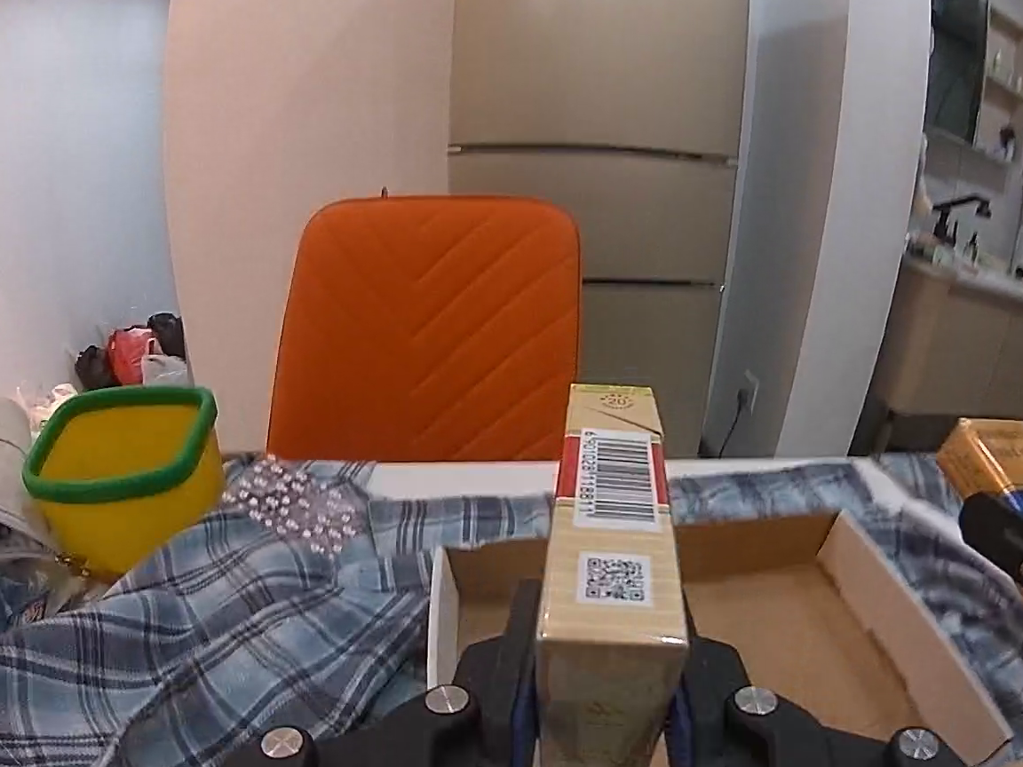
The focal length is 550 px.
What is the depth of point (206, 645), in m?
0.18
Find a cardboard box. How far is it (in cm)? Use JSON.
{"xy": [824, 622], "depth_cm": 28.3}
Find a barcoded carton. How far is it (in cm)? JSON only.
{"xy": [612, 634], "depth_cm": 7.5}
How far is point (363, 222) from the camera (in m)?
0.51
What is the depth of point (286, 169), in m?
1.13
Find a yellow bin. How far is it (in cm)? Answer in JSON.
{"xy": [129, 506], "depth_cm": 21.6}
